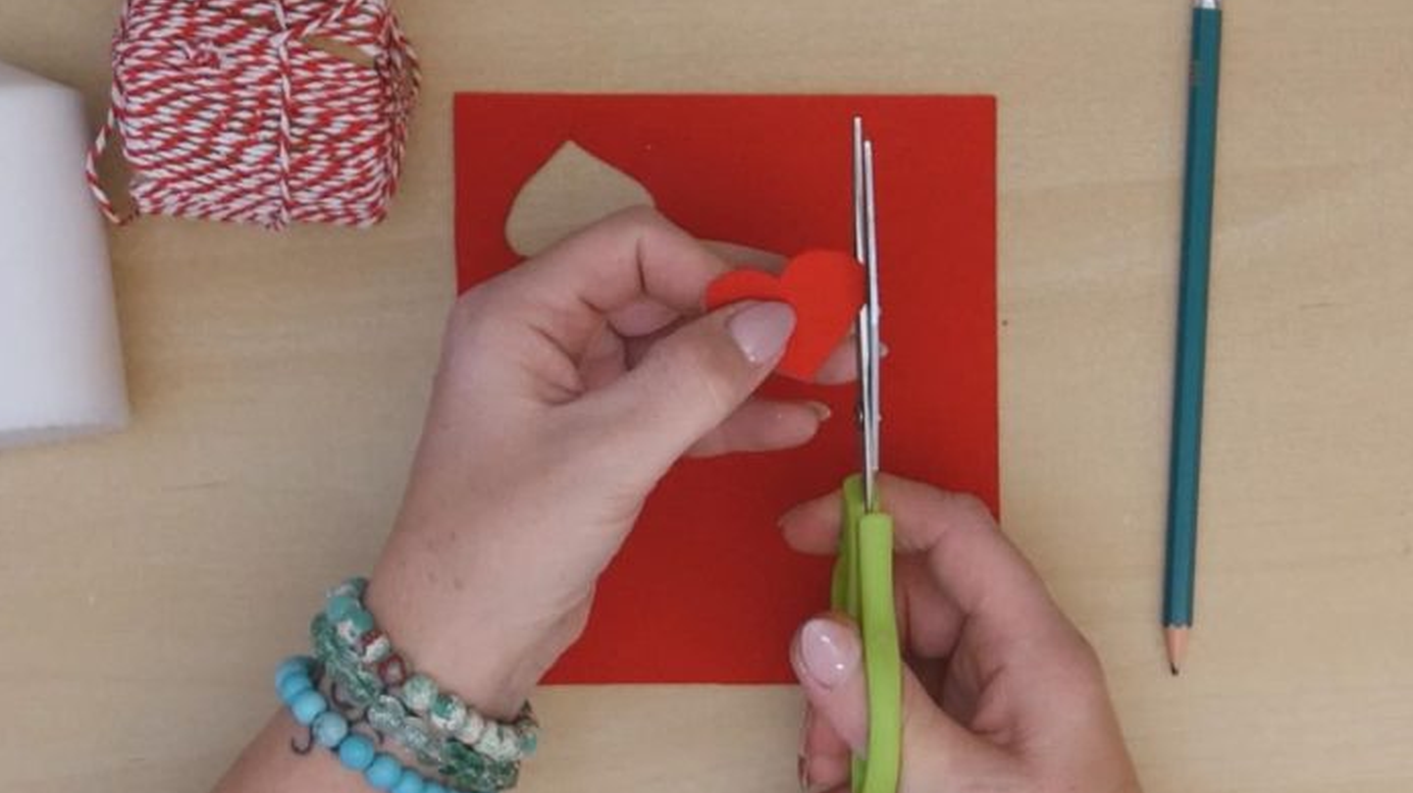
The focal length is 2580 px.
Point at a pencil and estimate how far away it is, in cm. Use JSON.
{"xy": [1193, 288], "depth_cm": 66.2}
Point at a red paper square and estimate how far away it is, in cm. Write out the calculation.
Position in the image: (783, 206)
Opposite edges: (745, 679), (788, 98)
Size in pixels = √((788 − 745)² + (679 − 98)²) = 583 px
Actual size ≈ 15.1 cm
Depth = focal length × actual size ÷ size in pixels = 2580 × 15.1 ÷ 583 = 66.8 cm
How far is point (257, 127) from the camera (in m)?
0.625
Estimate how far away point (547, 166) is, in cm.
67.1
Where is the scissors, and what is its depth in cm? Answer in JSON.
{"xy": [869, 537], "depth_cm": 61.4}
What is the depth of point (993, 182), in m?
0.673
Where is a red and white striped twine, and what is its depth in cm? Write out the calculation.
Position in the image: (262, 92)
Opposite edges: (107, 117), (414, 68)
Size in pixels = √((414 − 107)² + (117 − 68)²) = 311 px
Actual size ≈ 7.6 cm
Depth = focal length × actual size ÷ size in pixels = 2580 × 7.6 ÷ 311 = 63.0 cm
